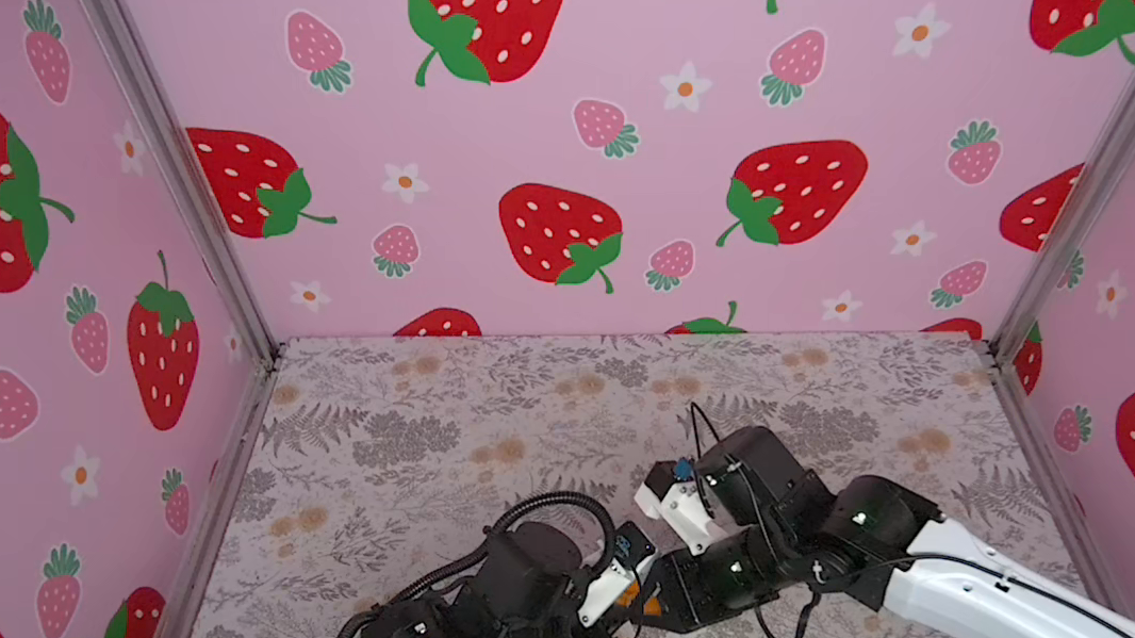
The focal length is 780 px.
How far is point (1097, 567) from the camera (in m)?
1.047
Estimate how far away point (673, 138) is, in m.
1.008
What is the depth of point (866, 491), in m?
0.552
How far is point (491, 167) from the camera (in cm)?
104.1
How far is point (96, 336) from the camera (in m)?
0.860
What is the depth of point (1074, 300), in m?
1.113
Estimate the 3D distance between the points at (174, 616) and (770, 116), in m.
0.993
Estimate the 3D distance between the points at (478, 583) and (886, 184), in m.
0.817
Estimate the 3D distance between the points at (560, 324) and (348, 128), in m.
0.426
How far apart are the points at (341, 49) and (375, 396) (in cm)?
48.0
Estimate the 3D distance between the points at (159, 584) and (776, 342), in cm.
95.0
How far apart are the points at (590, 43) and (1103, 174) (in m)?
0.685
